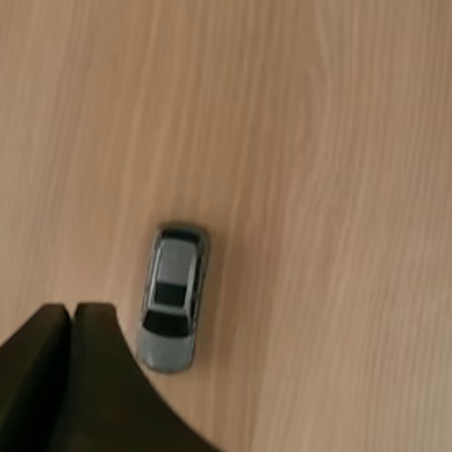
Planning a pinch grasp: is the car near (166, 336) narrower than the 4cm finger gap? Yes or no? Yes
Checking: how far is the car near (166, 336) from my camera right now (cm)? 28.2
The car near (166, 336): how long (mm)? 66
